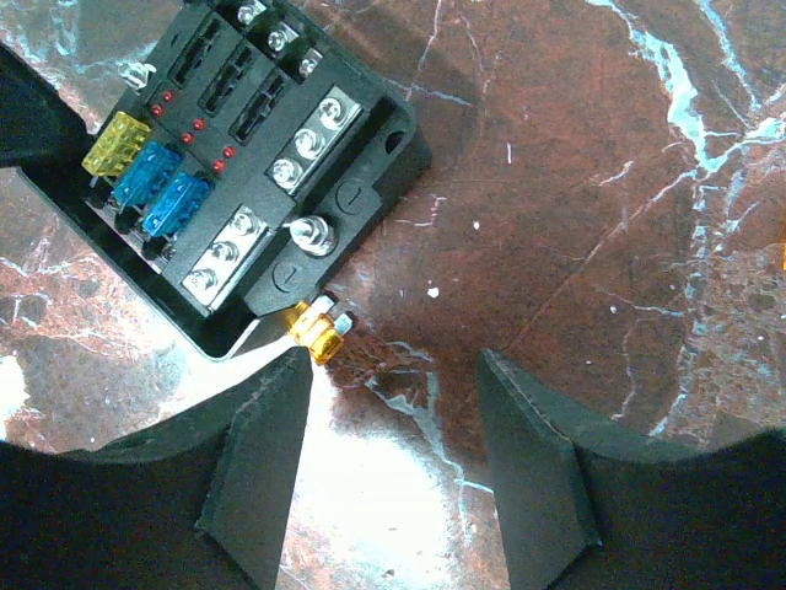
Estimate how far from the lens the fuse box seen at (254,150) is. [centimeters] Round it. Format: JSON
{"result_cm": 13}
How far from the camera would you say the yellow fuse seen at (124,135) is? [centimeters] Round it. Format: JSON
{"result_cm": 13}
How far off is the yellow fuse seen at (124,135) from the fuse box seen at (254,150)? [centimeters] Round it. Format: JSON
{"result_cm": 4}
